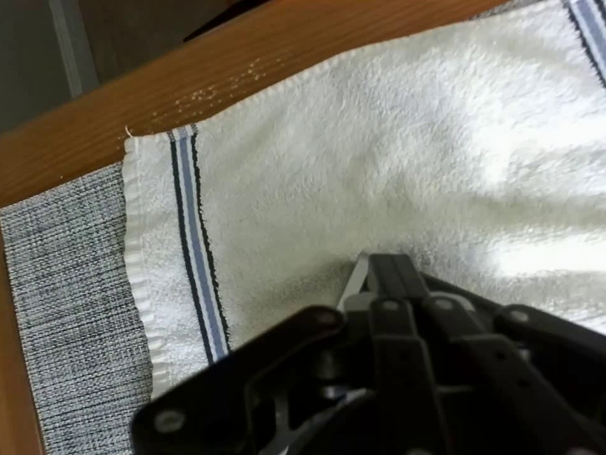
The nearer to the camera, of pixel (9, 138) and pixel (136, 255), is pixel (136, 255).
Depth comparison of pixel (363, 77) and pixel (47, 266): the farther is pixel (47, 266).
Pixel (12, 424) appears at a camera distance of twenty-nine centimetres.
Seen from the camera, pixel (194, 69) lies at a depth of twenty-eight centimetres.
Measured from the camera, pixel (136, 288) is twenty-seven centimetres away.
